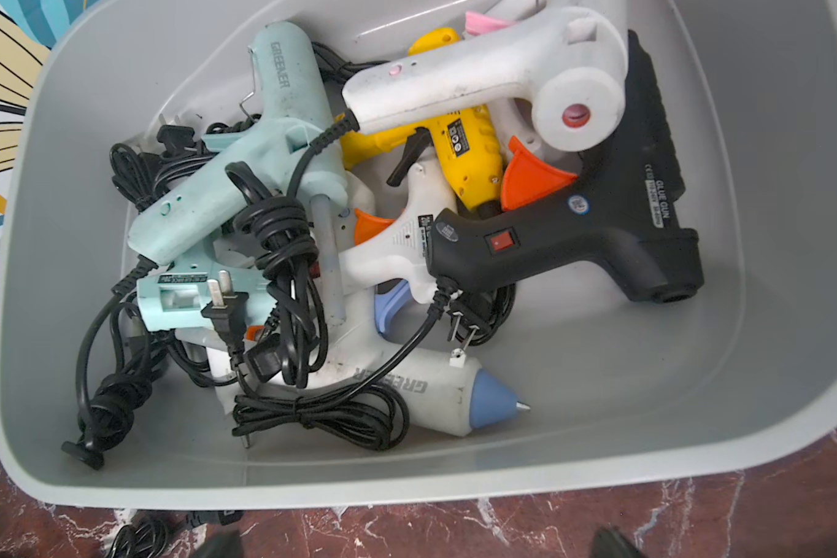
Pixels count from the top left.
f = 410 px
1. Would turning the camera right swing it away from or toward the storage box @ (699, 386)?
toward
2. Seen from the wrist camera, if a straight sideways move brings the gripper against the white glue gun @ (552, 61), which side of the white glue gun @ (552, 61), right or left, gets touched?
left
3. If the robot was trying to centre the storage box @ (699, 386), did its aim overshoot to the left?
yes
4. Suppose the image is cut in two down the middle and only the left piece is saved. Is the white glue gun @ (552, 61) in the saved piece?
no
